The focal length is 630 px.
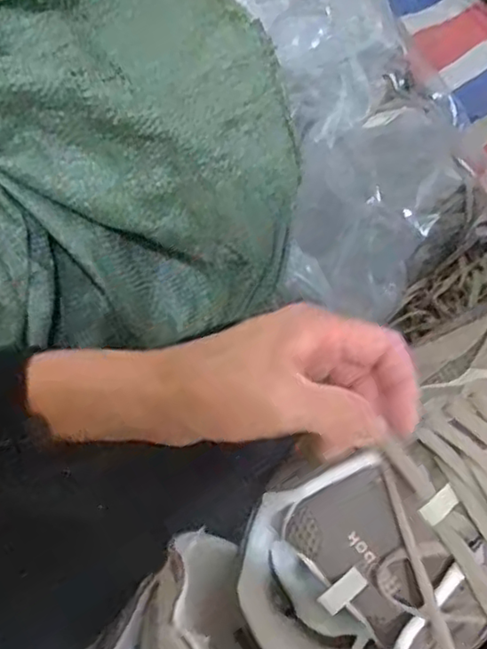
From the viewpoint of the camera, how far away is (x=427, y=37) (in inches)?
41.68

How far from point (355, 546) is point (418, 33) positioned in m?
0.99

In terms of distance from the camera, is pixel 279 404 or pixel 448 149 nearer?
pixel 279 404

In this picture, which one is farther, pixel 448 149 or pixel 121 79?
pixel 448 149

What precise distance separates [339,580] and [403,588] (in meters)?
0.03

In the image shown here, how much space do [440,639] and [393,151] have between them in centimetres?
56.8

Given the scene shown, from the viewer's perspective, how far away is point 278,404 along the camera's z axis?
25.4 centimetres

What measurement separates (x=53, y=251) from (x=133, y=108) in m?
0.13

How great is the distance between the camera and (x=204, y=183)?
1.574 ft

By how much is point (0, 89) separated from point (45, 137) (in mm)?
41

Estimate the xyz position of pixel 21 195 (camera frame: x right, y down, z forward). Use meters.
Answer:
(-0.157, -0.091, 0.467)

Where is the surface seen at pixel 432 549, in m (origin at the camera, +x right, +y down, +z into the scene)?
(0.086, 0.102, 0.278)

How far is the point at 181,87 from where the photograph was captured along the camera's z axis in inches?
18.15

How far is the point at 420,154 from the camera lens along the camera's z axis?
28.65 inches

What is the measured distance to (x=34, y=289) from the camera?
0.49 metres

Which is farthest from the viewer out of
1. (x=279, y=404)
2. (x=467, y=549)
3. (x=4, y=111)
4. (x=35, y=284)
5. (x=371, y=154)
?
(x=371, y=154)

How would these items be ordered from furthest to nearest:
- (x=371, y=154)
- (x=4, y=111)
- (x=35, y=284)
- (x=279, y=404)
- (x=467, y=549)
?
(x=371, y=154) → (x=35, y=284) → (x=4, y=111) → (x=467, y=549) → (x=279, y=404)

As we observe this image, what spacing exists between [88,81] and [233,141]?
0.347 feet

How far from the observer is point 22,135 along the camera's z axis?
45.8 cm

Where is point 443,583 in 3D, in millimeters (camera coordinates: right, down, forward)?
(93, 120, 283)

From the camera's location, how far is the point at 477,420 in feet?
0.99

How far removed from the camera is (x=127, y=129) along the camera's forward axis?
0.46 metres

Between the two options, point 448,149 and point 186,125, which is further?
point 448,149
